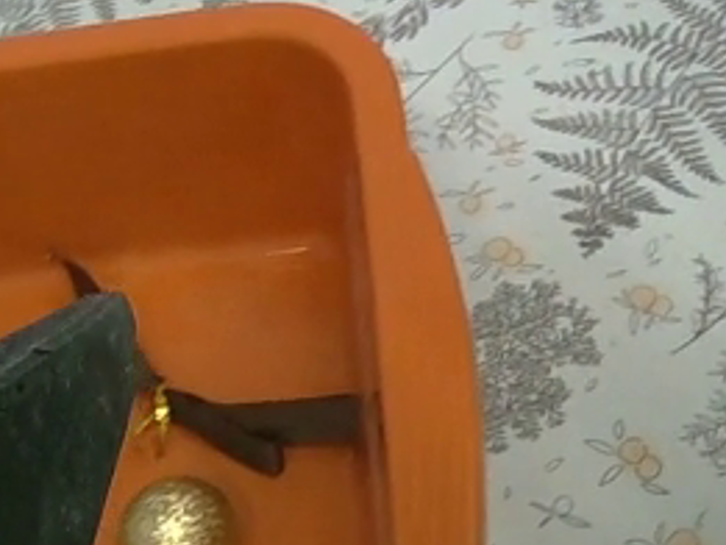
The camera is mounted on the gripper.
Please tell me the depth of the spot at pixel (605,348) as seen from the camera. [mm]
Looking through the camera, the spot at pixel (605,348) is about 399 mm away.

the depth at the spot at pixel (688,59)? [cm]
From where the picture was taken, the spot at pixel (688,59) is about 45.8 cm away.

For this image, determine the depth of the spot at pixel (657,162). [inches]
The camera is separated from the spot at pixel (657,162) by 17.1 in.

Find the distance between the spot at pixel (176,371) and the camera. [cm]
The range from the camera to the spot at pixel (176,371) is 41.7 cm.

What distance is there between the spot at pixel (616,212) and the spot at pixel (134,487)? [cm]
Straight-line distance, the spot at pixel (616,212) to the spot at pixel (134,487): 20.8 cm.

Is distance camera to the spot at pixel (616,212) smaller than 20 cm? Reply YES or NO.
NO

